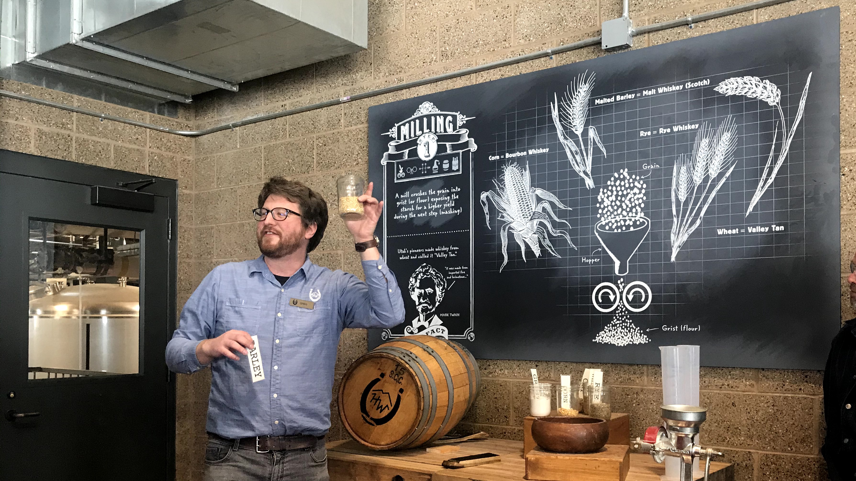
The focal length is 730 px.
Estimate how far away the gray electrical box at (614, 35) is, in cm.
300.0
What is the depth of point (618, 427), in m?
2.75
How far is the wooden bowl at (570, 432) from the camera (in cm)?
237.3
